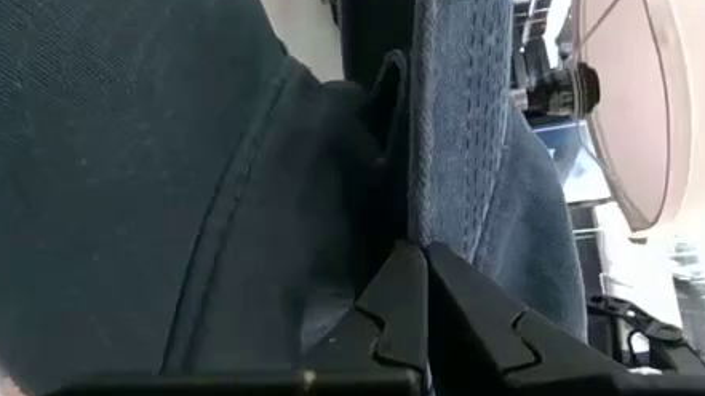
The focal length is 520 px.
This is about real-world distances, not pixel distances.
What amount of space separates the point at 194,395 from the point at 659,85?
1.249 ft

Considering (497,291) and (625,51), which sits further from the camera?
(625,51)

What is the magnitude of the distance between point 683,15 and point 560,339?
34.9 cm

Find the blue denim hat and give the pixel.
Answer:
(178, 117)

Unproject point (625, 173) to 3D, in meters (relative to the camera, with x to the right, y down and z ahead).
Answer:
(0.226, -0.020, 0.416)

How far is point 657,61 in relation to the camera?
1.085ft

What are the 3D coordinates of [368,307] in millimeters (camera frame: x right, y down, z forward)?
(2, 16, 76)

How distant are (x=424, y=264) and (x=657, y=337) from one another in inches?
31.70

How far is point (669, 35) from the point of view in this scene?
32.2cm

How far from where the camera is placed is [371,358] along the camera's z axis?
62 mm

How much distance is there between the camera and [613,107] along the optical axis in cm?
40.5

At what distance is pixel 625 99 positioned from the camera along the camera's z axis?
38.0 cm

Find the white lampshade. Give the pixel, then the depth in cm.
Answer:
(688, 69), 32.9 cm

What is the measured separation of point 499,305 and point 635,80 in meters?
0.353

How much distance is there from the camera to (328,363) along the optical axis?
0.201 ft

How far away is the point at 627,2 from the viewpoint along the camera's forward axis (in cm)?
35.0

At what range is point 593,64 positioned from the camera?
42.5 centimetres

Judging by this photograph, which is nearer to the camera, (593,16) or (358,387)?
(358,387)
